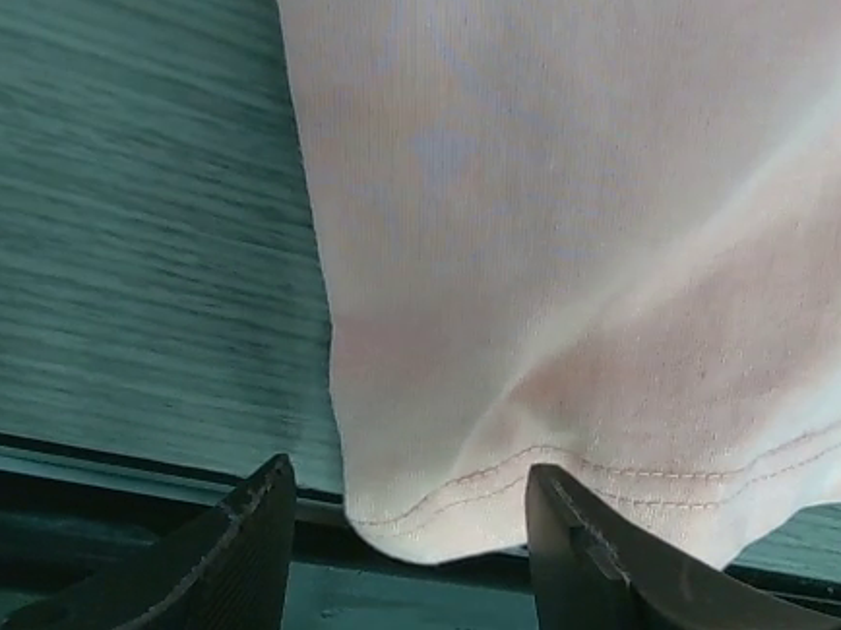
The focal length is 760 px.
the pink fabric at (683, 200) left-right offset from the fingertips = Right 4.9 cm
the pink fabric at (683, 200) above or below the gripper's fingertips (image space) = Above
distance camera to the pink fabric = 13.6 cm
